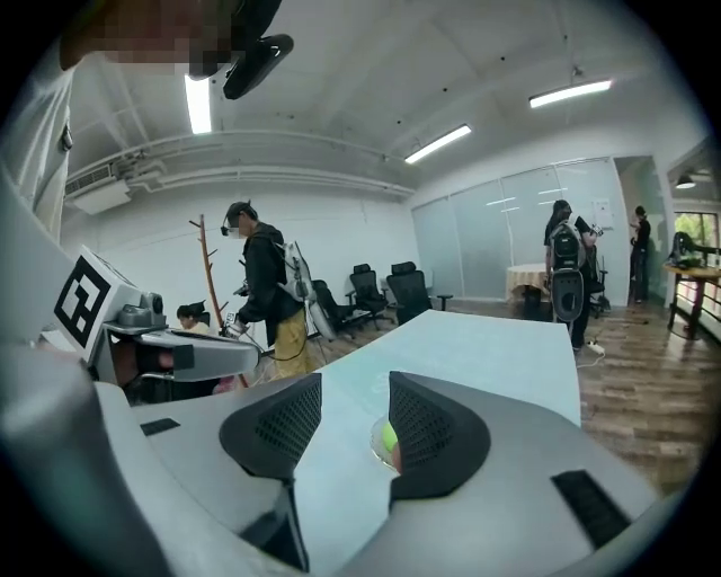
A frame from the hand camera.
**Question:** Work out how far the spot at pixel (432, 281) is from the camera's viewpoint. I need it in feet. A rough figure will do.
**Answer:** That's 13 feet.

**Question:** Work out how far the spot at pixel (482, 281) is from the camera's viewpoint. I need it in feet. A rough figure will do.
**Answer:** That's 10 feet.

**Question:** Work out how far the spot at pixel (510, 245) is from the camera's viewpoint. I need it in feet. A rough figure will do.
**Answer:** That's 8 feet.

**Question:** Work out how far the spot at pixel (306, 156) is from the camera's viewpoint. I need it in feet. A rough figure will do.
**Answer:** That's 8 feet.

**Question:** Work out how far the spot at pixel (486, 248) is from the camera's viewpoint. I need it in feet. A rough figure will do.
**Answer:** That's 9 feet.

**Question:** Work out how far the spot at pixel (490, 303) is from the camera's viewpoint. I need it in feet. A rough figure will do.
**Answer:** That's 9 feet.

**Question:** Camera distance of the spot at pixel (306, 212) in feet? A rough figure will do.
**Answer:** It's roughly 9 feet from the lens.

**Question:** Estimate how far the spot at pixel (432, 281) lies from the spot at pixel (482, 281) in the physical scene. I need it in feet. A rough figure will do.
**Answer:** Straight line: 4 feet.

